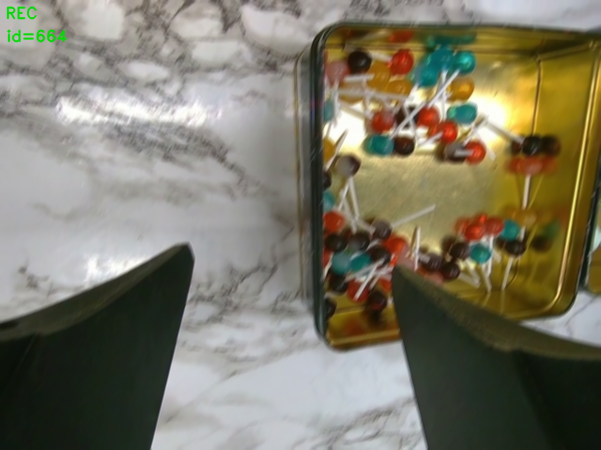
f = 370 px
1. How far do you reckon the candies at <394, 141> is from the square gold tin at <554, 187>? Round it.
Approx. 0.12 metres.
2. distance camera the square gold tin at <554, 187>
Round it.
Approx. 0.25 metres.
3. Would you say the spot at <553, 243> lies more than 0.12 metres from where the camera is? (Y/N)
Y.
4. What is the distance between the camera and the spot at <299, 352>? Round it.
Approx. 0.26 metres.
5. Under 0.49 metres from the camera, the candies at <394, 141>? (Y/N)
Y.
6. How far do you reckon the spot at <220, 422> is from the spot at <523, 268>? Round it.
Approx. 0.25 metres.
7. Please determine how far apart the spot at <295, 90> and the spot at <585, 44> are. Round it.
Approx. 0.17 metres.
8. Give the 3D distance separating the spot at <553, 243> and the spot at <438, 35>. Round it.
Approx. 0.16 metres.
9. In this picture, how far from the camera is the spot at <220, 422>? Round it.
Approx. 0.26 metres.
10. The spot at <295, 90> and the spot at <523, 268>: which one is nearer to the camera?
The spot at <295, 90>.
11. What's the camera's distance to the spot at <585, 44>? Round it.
Approx. 0.21 metres.
